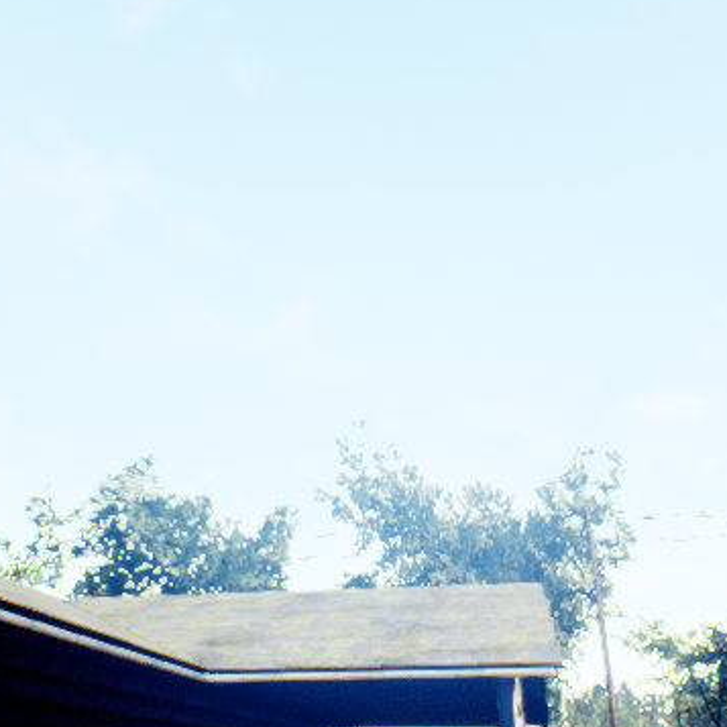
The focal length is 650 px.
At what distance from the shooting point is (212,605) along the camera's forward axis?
43.4ft

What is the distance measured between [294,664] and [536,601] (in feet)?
16.3

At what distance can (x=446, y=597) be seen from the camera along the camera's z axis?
12246mm

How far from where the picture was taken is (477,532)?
3781cm

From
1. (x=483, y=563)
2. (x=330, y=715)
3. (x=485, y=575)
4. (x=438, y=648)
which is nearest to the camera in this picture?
(x=438, y=648)

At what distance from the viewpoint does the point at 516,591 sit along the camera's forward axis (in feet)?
40.6

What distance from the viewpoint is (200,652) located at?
919 cm

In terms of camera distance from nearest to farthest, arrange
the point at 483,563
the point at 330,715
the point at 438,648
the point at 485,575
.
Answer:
the point at 438,648
the point at 330,715
the point at 483,563
the point at 485,575

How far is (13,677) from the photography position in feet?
23.2

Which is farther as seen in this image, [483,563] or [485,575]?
[485,575]

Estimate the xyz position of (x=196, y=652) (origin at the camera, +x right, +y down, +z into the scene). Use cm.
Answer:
(-221, 403, 921)

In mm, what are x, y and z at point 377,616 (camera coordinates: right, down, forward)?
(316, 4301, 10912)

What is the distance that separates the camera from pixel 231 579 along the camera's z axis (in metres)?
79.7

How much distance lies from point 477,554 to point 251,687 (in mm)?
33606

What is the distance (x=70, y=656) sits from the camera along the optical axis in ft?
25.4

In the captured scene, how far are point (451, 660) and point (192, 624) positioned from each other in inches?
213

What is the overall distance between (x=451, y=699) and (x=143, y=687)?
5122 mm

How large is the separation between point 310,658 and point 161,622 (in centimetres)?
449

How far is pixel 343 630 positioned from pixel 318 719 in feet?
22.6

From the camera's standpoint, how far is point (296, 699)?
11.5 meters

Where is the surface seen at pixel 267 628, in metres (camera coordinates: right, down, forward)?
(-1.43, 4.28, 10.56)

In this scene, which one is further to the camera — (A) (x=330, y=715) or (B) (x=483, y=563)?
(B) (x=483, y=563)
